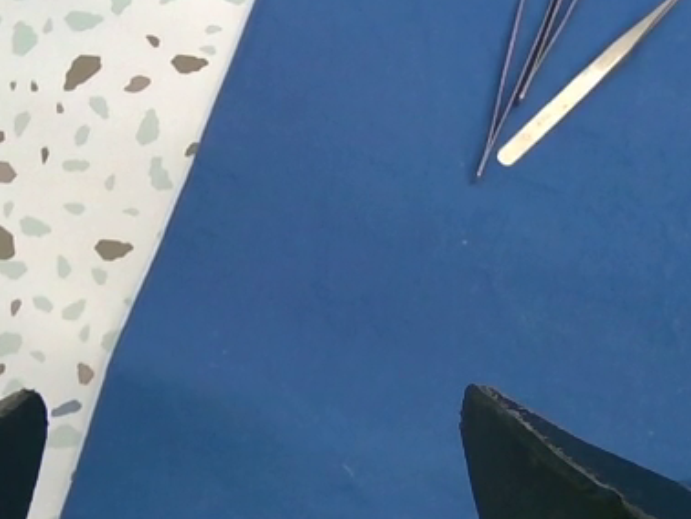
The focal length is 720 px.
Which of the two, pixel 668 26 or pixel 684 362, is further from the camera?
pixel 668 26

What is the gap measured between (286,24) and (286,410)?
0.200 m

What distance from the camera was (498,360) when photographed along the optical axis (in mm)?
350

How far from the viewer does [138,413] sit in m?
0.344

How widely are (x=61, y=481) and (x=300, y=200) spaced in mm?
185

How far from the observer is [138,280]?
0.359m

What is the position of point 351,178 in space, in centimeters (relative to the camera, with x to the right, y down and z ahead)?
(0.3, -4.1, 36.4)

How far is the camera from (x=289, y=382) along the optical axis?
0.346m

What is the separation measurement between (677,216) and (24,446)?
32.8cm

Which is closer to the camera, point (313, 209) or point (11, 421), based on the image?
point (11, 421)

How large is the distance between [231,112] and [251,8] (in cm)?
5.9

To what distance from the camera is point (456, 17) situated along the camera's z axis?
379 mm

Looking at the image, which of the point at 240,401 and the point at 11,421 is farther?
the point at 240,401

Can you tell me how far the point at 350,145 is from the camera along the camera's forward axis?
1.205ft

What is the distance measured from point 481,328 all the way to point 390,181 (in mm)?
86

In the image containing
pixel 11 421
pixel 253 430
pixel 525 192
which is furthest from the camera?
pixel 525 192

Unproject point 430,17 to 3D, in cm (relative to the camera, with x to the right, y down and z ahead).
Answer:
(4.4, -12.6, 37.9)

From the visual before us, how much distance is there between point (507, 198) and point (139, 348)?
0.651 feet

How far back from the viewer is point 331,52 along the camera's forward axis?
1.231 feet

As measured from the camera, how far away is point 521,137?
0.369m

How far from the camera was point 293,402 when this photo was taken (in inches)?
13.56

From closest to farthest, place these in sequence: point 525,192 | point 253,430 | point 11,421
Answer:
point 11,421, point 253,430, point 525,192

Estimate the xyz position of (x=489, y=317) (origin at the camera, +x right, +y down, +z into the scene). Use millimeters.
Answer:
(69, 28, 353)
